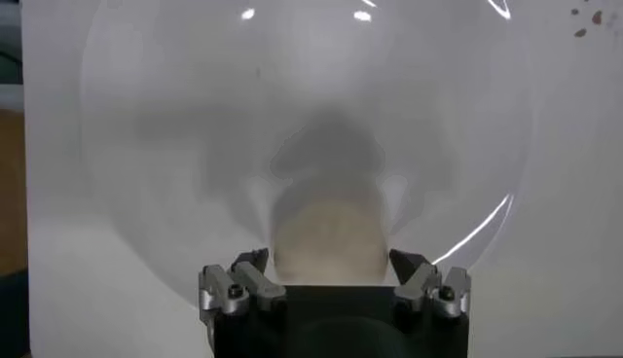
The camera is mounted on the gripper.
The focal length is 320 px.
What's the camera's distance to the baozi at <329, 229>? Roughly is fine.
~25 cm.
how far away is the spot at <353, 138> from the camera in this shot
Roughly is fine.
~25 cm.
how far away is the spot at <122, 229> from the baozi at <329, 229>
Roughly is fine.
~15 cm.
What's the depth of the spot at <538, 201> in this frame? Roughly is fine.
~27 cm.
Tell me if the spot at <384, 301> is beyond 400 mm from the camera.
No.
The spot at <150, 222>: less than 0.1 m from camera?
No.
